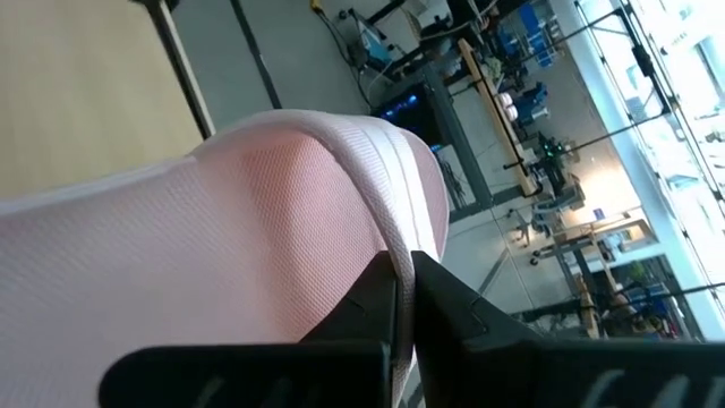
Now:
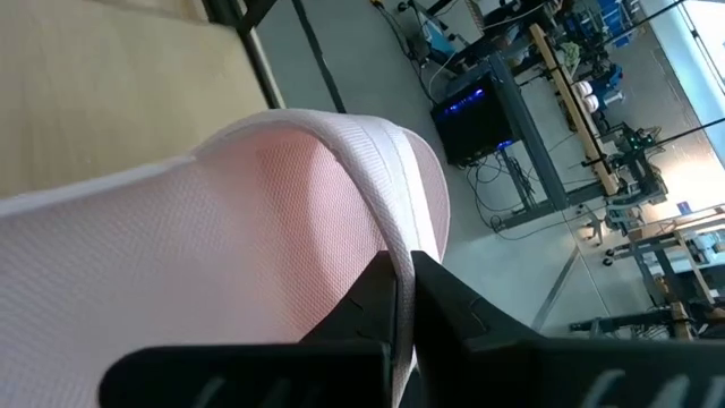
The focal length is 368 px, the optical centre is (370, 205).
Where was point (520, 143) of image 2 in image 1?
[450, 147]
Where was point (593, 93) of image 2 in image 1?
[513, 104]
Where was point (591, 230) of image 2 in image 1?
[520, 233]
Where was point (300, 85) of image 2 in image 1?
[237, 83]
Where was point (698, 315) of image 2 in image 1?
[602, 303]
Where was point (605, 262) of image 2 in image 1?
[532, 261]
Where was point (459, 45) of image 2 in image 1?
[397, 55]
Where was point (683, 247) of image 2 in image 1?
[595, 247]
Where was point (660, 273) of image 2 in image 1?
[580, 273]
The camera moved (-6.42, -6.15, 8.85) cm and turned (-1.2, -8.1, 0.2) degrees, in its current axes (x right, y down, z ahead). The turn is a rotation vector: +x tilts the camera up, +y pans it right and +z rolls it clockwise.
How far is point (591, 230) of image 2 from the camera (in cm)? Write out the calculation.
Match in image 1: (520, 233)
Lens distortion: small
Without the rotation = (520, 233) rotated by (1.2, 8.1, -0.2) degrees = (585, 226)
Shift in x = 585 - 591 = -6 px, too small to triangulate
Depth by eye ≈ 480.5 cm
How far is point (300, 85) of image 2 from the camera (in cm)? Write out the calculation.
Match in image 1: (237, 83)
Lens distortion: small
Without the rotation = (237, 83) rotated by (1.2, 8.1, -0.2) degrees = (292, 80)
Shift in x = 292 - 300 = -8 px, too small to triangulate
Depth by eye ≈ 185.8 cm
